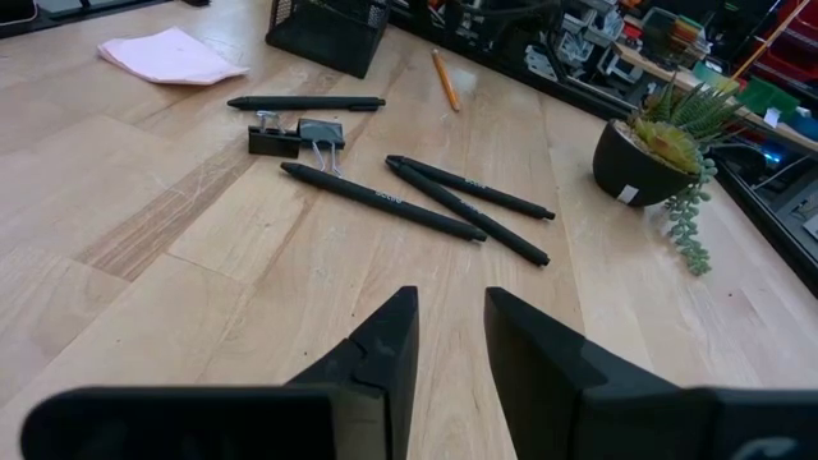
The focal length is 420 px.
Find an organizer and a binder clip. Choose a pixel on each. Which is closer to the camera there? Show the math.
Organizer: pixel (327, 31), depth ≈ 45.7 cm
Binder clip: pixel (274, 141), depth ≈ 27.5 cm
Comparison: 27.5 < 45.7
Answer: binder clip
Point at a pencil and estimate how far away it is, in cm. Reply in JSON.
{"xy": [436, 55], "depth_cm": 57.0}
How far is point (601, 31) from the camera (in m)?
1.89
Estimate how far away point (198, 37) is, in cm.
37.0
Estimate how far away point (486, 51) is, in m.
0.62
